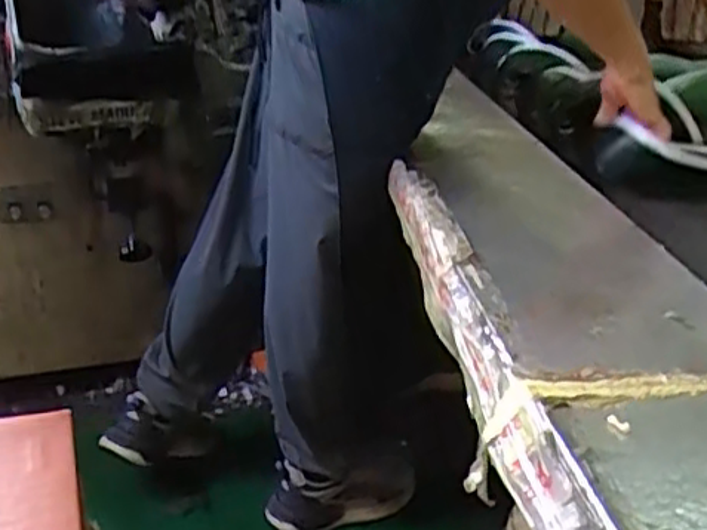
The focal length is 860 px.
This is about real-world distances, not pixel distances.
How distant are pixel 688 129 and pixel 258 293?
774 millimetres

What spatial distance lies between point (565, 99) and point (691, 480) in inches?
42.68

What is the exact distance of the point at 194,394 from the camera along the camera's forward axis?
4.976 feet

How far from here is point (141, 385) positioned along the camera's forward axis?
5.045 ft

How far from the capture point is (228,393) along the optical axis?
188.8 centimetres

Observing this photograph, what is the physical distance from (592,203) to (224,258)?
693 millimetres

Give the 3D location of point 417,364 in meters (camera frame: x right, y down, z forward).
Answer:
(0.117, 0.183, 1.568)

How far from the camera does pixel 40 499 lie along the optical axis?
77.7 cm

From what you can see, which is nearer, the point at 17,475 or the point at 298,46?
the point at 17,475

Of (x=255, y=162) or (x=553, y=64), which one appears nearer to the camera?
(x=255, y=162)

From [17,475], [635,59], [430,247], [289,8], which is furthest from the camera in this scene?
[289,8]

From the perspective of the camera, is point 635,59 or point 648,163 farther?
point 648,163

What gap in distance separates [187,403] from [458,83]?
74.9 cm

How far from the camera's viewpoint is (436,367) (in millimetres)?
1597

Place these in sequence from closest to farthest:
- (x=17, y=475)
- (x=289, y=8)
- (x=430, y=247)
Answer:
(x=17, y=475) < (x=430, y=247) < (x=289, y=8)

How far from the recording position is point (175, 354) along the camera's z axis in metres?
1.54

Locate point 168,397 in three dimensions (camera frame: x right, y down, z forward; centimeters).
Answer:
(-32.5, 23.2, 149.6)

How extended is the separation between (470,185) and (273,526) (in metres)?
0.69

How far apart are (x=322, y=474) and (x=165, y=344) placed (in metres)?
0.38

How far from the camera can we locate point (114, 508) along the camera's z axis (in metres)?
1.48

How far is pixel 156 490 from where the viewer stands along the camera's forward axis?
153.6 cm

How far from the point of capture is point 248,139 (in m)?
1.44

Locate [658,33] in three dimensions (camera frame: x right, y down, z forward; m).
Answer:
(0.840, -0.638, 2.359)
